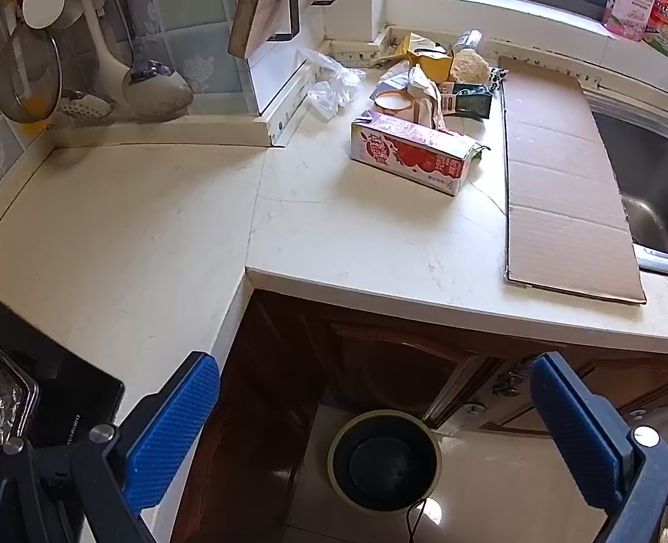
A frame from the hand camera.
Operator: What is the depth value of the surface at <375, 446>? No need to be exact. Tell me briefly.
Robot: 89 centimeters from the camera.
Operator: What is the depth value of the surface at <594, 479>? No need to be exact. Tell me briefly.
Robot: 6 centimeters from the camera.
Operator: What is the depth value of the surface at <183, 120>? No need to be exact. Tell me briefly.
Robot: 46 centimeters from the camera.
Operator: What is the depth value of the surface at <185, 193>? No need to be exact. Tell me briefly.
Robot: 43 centimeters from the camera.
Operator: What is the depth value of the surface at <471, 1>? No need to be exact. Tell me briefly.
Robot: 51 centimeters from the camera.
